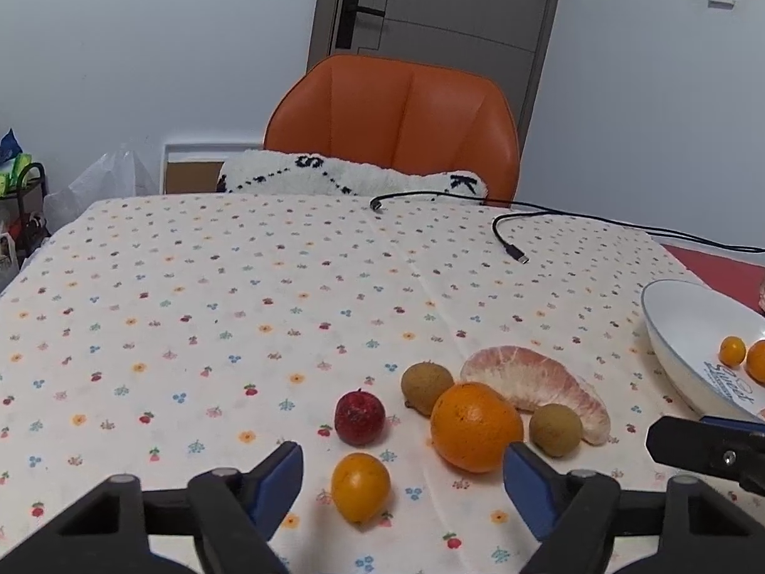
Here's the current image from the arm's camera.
Which way do you tap the dark red round fruit at pixel <360, 414>, left or right in this view, to close the gap between it and the peeled pink pomelo segment at pixel <527, 377>?
Answer: right
Viewed in portrait after an anticlockwise quarter-turn, does the peeled pink pomelo segment at pixel <527, 377> lie toward the bottom or top?
Answer: top
